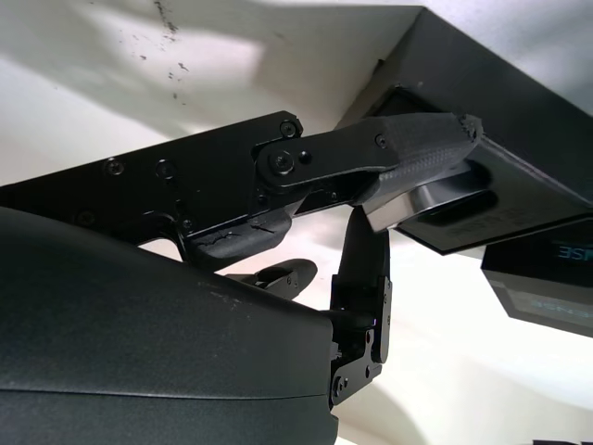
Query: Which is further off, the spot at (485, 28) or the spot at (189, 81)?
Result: The spot at (189, 81) is more distant.
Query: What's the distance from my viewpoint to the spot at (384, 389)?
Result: Looks like 101.1 cm.
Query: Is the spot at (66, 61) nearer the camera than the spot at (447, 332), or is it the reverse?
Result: The spot at (66, 61) is closer to the camera.
